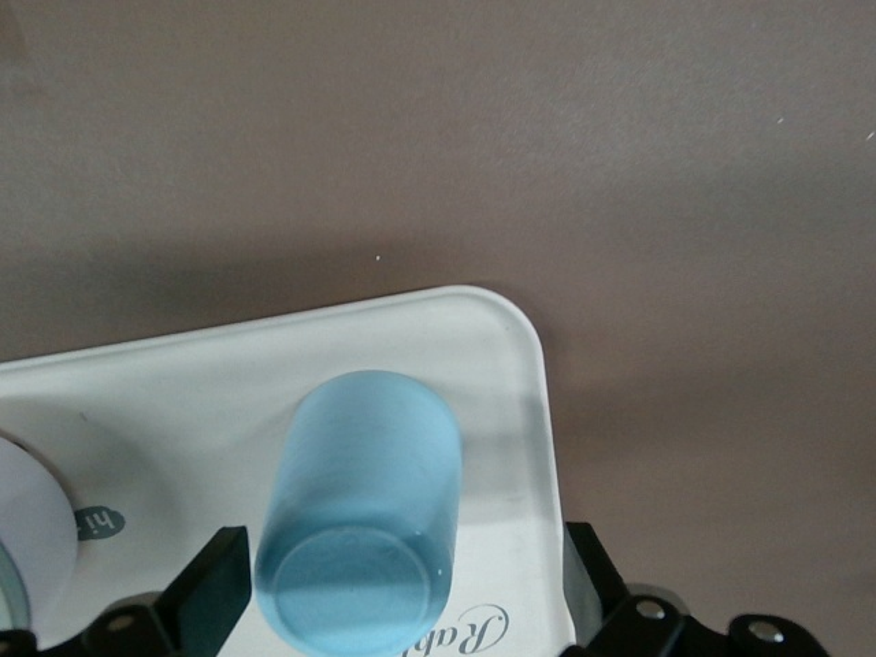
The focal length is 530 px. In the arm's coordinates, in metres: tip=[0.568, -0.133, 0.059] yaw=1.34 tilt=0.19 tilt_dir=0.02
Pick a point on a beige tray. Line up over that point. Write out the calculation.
Beige tray: pixel (466, 330)
Where the gripper would land: (408, 535)
Gap right in the picture ≈ 0.024 m
Gap up in the picture ≈ 0.047 m
Picture right, in the arm's axes = (cos(yaw), sin(yaw)) = (cos(1.34), sin(1.34)) = (0.229, 0.973)
Picture up, in the arm's axes = (-sin(yaw), cos(yaw)) = (-0.973, 0.229)
Move = gap right · picture right + gap up · picture up = 0.024 · (0.229, 0.973) + 0.047 · (-0.973, 0.229) = (-0.040, 0.034) m
New position = tip + move = (0.568, -0.133) + (-0.040, 0.034) = (0.528, -0.099) m
Distance to move = √((-0.040)² + 0.034²) = 0.052 m
Already lined up (within 0.02 m)? 0.052 ≥ 0.02, so no
